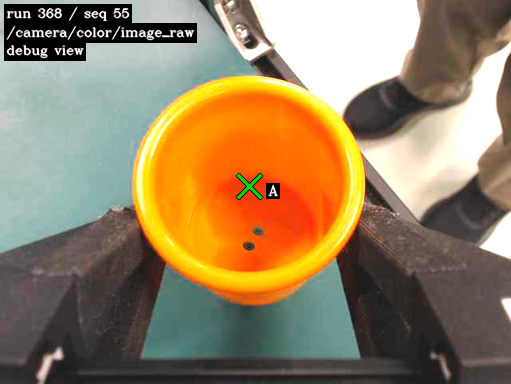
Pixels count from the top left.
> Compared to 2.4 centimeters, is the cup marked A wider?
yes
